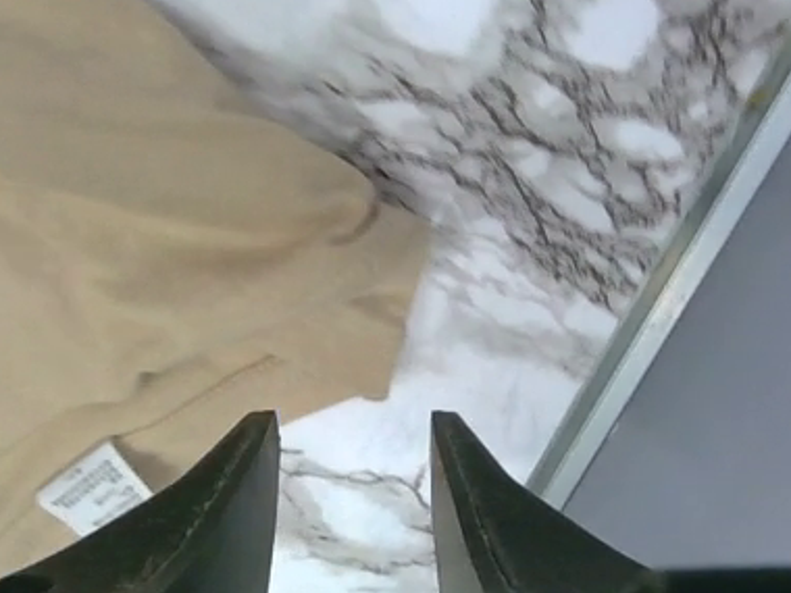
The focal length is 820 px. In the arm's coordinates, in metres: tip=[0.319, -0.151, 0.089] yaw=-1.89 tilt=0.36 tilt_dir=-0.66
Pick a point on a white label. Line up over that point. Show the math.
White label: at (96, 490)
Where the gripper would land: (327, 266)
Gap right in the picture: about -0.073 m
Gap up in the picture: about -0.077 m
Picture right, in the arm's axes = (cos(yaw), sin(yaw)) = (cos(-1.89), sin(-1.89)) = (-0.314, -0.949)
Picture up, in the arm's axes = (-sin(yaw), cos(yaw)) = (0.949, -0.314)
Move = gap right * picture right + gap up * picture up = -0.073 * (-0.314, -0.949) + (-0.077) * (0.949, -0.314) = (-0.050, 0.093) m
Target = tip + move = (0.319, -0.151) + (-0.050, 0.093) = (0.269, -0.058) m
Distance to move = sqrt((-0.050)^2 + 0.093^2) = 0.106 m
Lined up before the move (within 0.02 m)? 0.106 >= 0.02, so no
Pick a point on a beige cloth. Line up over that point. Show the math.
Beige cloth: at (17, 240)
Where the gripper would land: (327, 266)
Gap right in the picture: about -0.076 m
Gap up in the picture: about 0.009 m
Picture right, in the arm's axes = (cos(yaw), sin(yaw)) = (cos(-1.89), sin(-1.89)) = (-0.314, -0.949)
Picture up, in the arm's axes = (-sin(yaw), cos(yaw)) = (0.949, -0.314)
Move = gap right * picture right + gap up * picture up = -0.076 * (-0.314, -0.949) + 0.009 * (0.949, -0.314) = (0.032, 0.069) m
Target = tip + move = (0.319, -0.151) + (0.032, 0.069) = (0.351, -0.082) m
Distance to move = sqrt(0.032^2 + 0.069^2) = 0.076 m
Lined up before the move (within 0.02 m)? 0.076 >= 0.02, so no
